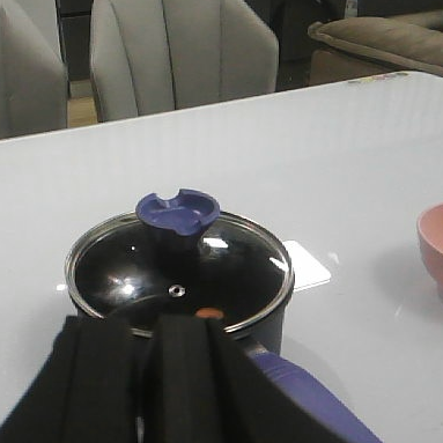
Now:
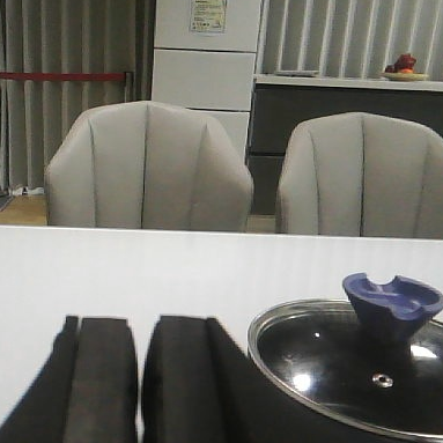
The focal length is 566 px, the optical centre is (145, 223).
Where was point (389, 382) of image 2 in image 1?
[182, 291]
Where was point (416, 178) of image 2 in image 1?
[215, 33]
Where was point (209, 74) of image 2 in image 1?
out of view
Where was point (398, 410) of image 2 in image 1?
[190, 312]
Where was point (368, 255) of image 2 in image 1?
[175, 130]
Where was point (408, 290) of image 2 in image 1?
[191, 202]
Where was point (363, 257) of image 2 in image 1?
[171, 133]
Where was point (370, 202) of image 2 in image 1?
[178, 64]
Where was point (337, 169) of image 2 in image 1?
[142, 36]
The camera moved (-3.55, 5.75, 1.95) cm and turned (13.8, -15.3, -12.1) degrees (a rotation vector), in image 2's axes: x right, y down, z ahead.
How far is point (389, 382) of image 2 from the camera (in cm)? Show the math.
Match in image 1: (182, 291)
Lens distortion: small
Without the rotation = (182, 291) rotated by (-13.8, 15.3, 12.1) degrees = (315, 468)
Disparity in y = 468 − 382 = 86 px
Pixels from centre = 468 − 223 = 245 px
Depth = (focal length × move down − pixels from centre × move ahead) ÷ disparity = (566 × 5.75 − 245 × 1.95) ÷ 86 = (3254.5 − 477.75) ÷ 86 = 2776.75 ÷ 86 = 32.3 cm
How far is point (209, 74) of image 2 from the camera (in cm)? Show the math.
Match in image 1: out of view, so can't triangulate
Depth ≈ 296.6 cm
